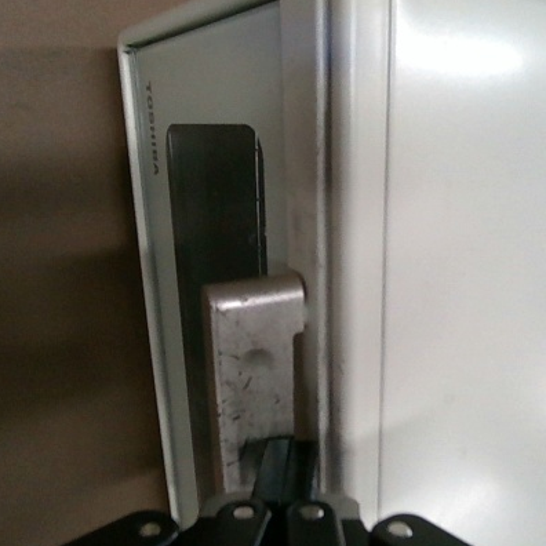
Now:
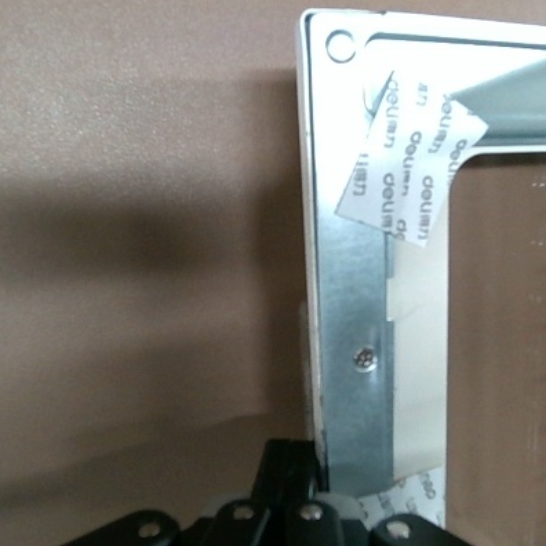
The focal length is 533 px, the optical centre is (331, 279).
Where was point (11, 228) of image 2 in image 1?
out of view
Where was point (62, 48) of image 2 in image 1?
out of view
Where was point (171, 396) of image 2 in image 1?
out of view
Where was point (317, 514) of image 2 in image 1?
on the gripper
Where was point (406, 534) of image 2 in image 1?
on the gripper
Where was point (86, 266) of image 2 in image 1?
out of view
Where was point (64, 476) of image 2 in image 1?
out of view
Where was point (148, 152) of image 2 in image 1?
out of view
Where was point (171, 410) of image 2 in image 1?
out of view
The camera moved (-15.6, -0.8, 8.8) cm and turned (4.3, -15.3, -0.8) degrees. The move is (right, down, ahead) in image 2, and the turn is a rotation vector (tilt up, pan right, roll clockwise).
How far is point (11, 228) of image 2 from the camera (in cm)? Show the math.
In image 1: out of view, so can't triangulate
Estimated depth ≈ 14.4 cm
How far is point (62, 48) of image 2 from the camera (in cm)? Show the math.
In image 1: out of view, so can't triangulate
Estimated depth ≈ 14.2 cm
